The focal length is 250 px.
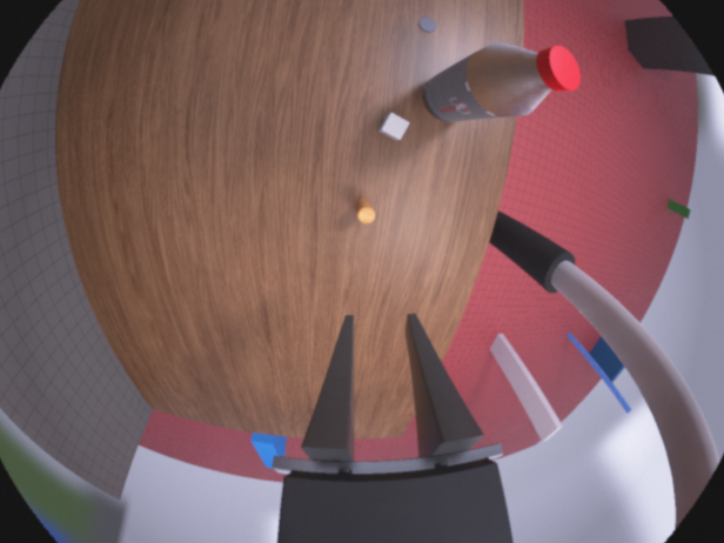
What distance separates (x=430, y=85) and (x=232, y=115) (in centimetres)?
23.6

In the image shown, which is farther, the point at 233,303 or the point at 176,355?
the point at 176,355

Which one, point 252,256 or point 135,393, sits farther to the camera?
point 135,393

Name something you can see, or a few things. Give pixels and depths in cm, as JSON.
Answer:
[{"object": "coin", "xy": [427, 25], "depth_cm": 19.8}, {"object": "cylinder", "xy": [364, 210], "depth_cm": 27.0}, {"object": "bottle", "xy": [500, 82], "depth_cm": 12.3}, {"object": "cube", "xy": [394, 126], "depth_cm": 24.7}]

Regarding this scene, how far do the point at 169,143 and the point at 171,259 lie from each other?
0.176 m

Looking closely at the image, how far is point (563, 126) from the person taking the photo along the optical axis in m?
0.907

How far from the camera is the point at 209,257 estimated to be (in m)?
0.324

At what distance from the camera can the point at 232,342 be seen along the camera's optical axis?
0.403m

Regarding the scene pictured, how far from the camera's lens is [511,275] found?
52.45 inches

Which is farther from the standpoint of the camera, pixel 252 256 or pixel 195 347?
pixel 195 347

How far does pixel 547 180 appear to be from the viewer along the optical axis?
3.478 feet

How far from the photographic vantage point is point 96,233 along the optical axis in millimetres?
271

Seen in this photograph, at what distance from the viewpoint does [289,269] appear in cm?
34.6

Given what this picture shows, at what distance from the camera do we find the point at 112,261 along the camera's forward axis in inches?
11.83

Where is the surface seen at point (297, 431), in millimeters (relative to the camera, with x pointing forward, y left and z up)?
(577, 175, -438)

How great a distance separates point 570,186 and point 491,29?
1.393m

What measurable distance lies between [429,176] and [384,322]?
0.776 ft

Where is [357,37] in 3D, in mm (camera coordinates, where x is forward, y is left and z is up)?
(207, 4, 278)
